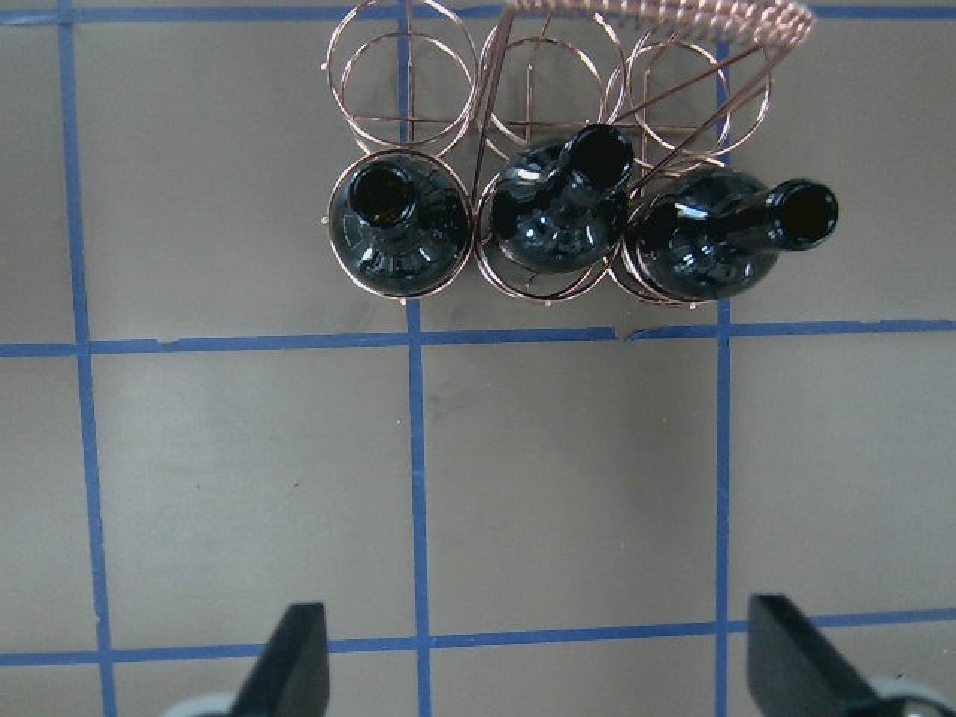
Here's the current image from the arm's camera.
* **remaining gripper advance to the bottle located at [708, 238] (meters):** 0.197
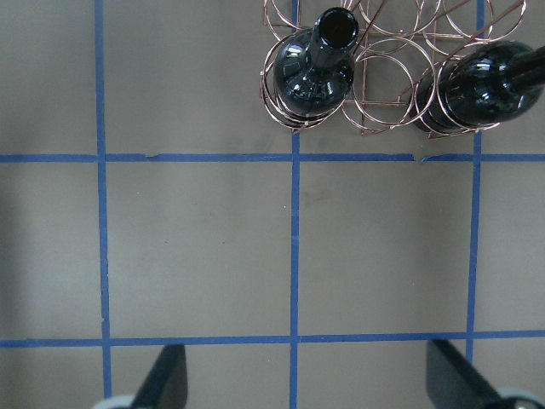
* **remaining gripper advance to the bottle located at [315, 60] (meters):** 0.141
